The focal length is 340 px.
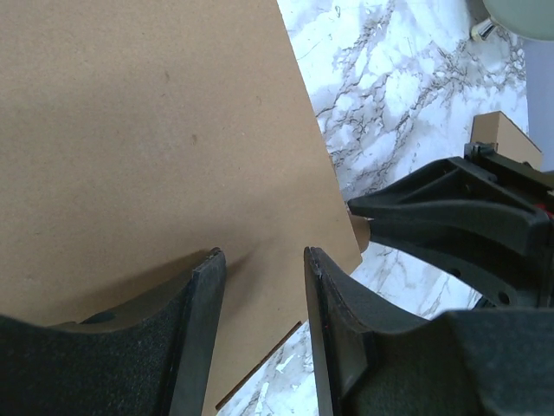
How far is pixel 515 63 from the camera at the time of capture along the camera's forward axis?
0.537 m

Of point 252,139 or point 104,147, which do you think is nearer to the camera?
point 104,147

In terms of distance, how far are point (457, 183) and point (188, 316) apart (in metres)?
0.206

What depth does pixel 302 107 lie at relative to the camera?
0.584 feet

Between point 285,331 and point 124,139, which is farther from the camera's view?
point 285,331

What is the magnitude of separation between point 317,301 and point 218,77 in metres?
0.101

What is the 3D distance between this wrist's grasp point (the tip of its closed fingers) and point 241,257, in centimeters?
1.4

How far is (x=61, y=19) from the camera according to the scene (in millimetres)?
107

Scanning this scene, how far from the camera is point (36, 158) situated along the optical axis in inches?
4.15

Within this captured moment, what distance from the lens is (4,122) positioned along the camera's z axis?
0.328ft

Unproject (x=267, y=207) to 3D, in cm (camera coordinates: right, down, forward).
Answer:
(-0.6, -0.2, 16.5)

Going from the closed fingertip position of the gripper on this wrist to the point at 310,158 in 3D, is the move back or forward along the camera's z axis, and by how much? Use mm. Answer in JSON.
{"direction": "forward", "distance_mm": 34}

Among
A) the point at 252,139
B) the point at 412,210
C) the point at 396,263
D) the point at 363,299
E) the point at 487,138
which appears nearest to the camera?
the point at 363,299

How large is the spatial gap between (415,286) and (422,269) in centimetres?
2.3

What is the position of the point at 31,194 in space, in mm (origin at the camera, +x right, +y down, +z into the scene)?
(-78, -6, 105)

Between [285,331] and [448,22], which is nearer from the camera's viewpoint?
[285,331]

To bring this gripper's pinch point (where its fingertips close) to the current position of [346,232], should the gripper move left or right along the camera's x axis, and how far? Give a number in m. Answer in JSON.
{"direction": "right", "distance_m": 0.047}

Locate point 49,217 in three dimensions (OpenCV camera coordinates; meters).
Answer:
(-0.075, 0.001, 0.109)

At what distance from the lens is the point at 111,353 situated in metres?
0.050

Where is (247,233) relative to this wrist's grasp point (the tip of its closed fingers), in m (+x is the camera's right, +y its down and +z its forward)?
(-0.008, -0.009, 0.010)

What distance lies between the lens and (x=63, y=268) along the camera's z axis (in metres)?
0.112

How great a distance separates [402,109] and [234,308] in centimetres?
28.0

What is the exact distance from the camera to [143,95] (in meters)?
0.125

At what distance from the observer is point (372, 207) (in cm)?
23.7

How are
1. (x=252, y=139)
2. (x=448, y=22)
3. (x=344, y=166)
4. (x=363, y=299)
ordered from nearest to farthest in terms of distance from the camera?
(x=363, y=299) → (x=252, y=139) → (x=344, y=166) → (x=448, y=22)

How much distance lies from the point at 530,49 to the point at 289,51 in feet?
2.031

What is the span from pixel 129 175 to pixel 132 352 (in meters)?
0.083
